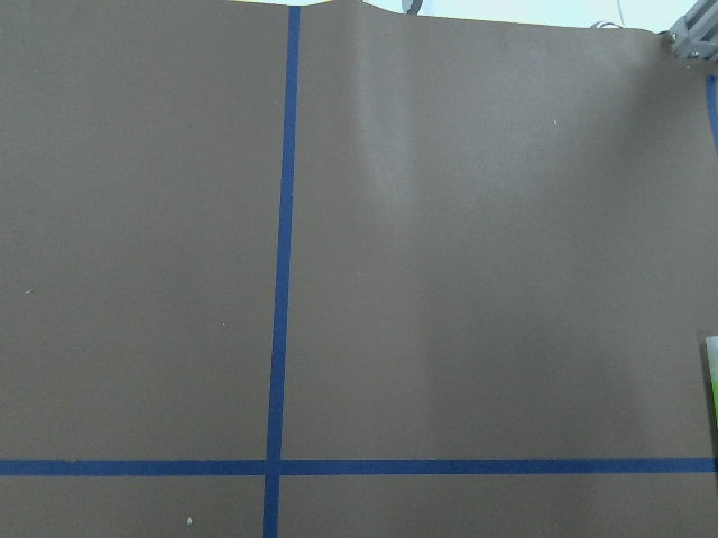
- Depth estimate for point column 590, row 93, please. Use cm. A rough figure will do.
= 48
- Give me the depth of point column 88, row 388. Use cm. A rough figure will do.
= 36
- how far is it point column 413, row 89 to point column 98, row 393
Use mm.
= 355
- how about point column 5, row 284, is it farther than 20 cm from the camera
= Yes.
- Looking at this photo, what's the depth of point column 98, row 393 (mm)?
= 364
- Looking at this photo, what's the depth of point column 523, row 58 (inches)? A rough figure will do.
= 19
